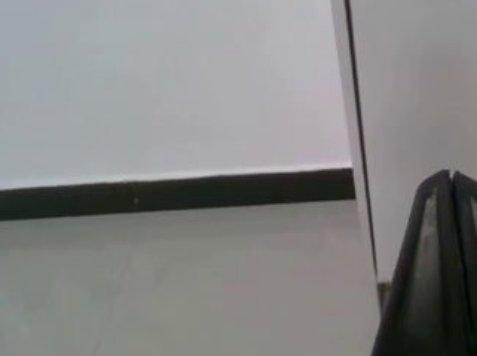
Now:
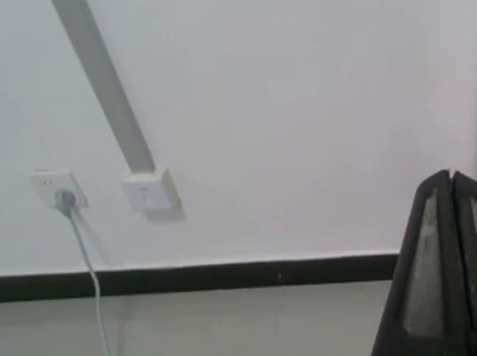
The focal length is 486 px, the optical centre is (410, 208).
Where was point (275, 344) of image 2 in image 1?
[116, 284]
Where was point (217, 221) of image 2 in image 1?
[27, 130]
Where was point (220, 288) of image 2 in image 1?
[59, 215]
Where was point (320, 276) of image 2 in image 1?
[179, 201]
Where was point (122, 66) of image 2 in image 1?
out of view
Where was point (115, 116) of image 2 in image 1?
out of view
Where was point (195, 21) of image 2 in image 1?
out of view
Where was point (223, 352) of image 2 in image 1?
[52, 292]
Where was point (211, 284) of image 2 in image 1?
[47, 210]
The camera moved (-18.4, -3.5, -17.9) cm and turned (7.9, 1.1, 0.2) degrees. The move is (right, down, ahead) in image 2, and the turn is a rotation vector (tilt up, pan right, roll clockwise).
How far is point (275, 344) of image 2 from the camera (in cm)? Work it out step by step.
Match in image 1: (116, 284)
Lens distortion: small
With the camera's turn undone = (116, 284) rotated by (-7.9, -1.1, -0.2) degrees = (94, 357)
Shift in x = 94 - 275 = -181 px
Pixels from centre = 94 - 410 = -316 px
Depth = (focal length × move right - pixels from centre × move ahead) / shift = (486 × (-18.4) - (-316) × (-17.9)) / (-181) = (-8942.4 - 5656.4) / (-181) = -14598.8 / (-181) = 80.7 cm
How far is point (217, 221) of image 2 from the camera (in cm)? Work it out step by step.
Match in image 1: (27, 130)
Lens distortion: too large to triangulate
Estimated depth ≈ 78.4 cm
